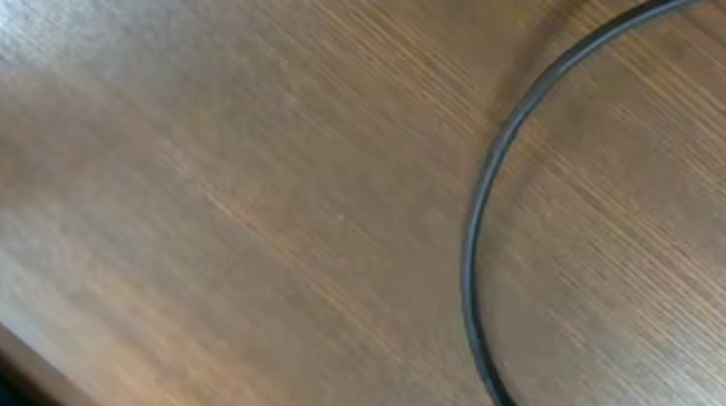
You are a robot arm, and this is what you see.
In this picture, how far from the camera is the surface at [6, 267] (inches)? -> 16 inches.
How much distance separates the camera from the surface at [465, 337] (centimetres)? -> 32 centimetres.
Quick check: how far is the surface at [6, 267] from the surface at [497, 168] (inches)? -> 10 inches.
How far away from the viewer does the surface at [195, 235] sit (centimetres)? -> 36 centimetres.
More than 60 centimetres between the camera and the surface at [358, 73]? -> No.
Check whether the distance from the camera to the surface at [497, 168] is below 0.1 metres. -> No.
